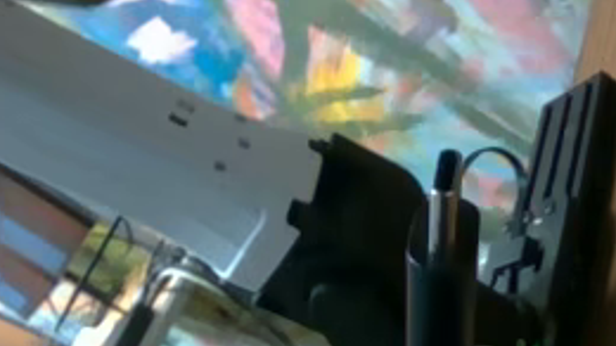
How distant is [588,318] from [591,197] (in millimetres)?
77

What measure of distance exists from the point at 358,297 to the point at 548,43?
2.510 ft

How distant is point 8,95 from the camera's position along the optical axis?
319mm

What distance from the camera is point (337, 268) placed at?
34.6 cm

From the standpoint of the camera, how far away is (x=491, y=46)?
105.9 cm

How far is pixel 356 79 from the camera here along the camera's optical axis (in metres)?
1.24

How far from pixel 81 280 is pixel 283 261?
2.22 meters

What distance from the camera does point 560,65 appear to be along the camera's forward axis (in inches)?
40.67

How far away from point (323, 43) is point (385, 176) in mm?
858

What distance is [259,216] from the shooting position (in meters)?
0.34

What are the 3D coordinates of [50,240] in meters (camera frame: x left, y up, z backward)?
(0.558, -0.147, -1.800)

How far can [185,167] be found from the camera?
1.097 ft

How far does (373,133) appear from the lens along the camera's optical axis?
135.1 cm

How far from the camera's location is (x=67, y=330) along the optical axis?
3.22m

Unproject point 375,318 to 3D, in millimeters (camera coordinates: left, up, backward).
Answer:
(-31, -65, -347)

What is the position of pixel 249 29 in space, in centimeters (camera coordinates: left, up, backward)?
(8.8, 23.0, -124.7)

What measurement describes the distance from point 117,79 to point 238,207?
7.5 cm

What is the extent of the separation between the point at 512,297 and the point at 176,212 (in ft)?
0.62
